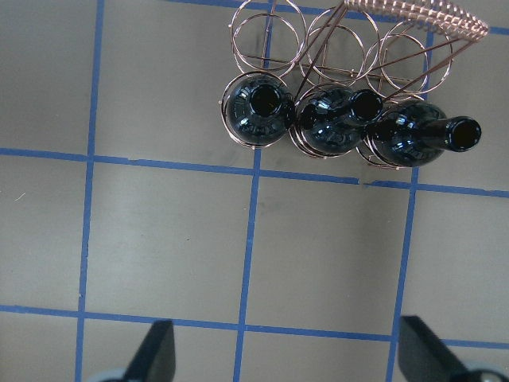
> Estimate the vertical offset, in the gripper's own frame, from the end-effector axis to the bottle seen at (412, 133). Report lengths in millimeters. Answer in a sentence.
In the gripper's own frame, the vertical correction needed to align with the bottle seen at (412, 133) is 97 millimeters up.
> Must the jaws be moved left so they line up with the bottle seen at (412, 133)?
no
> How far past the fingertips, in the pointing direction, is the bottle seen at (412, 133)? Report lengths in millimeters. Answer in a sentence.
The along-axis distance from the fingertips to the bottle seen at (412, 133) works out to 217 millimeters.
